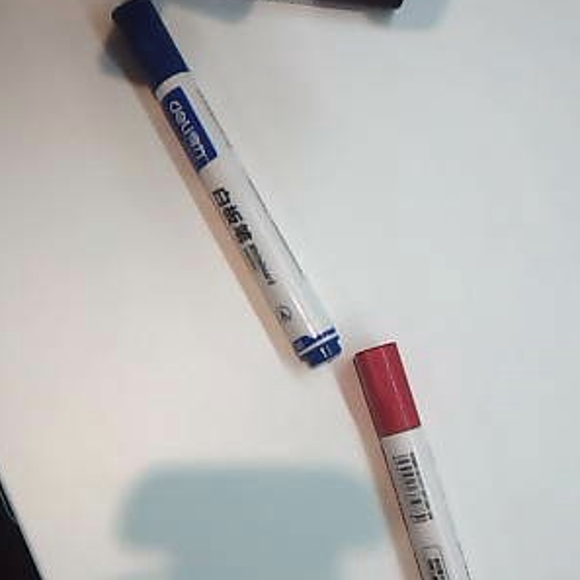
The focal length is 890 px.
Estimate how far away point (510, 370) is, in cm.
32.4
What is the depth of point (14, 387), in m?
0.316
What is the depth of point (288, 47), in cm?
33.0
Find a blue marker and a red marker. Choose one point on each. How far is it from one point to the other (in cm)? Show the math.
Blue marker: at (286, 288), depth ≈ 30.9 cm
Red marker: at (381, 373), depth ≈ 30.8 cm
Offset across the image ≈ 4.5 cm
Depth offset = 30.9 - 30.8 = 0.1 cm
Straight-line distance = sqrt(offset across the image^2 + depth offset^2) = sqrt(4.5^2 + 0.1^2) = 4.5 cm
